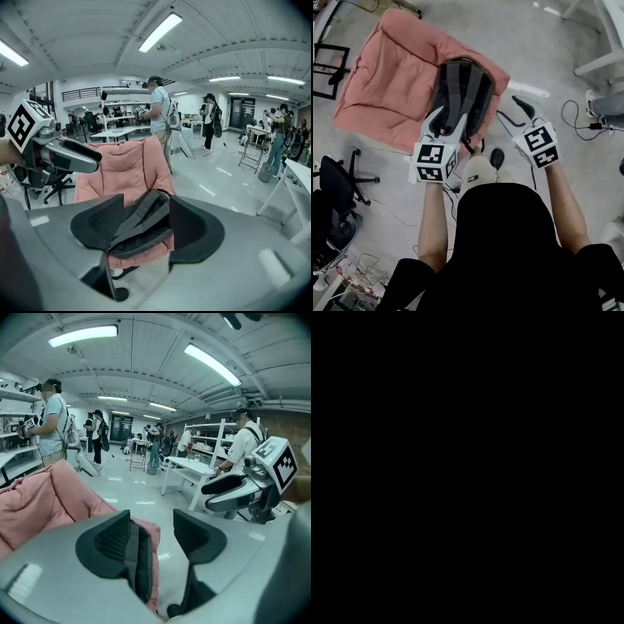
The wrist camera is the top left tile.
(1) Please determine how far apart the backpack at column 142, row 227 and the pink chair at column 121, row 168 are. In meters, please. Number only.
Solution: 0.45
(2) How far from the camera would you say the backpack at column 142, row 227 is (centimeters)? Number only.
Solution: 41
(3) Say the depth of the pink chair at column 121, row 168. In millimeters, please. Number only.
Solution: 697
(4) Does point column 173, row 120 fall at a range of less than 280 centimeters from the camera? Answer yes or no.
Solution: yes
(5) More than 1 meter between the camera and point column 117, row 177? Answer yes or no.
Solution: no
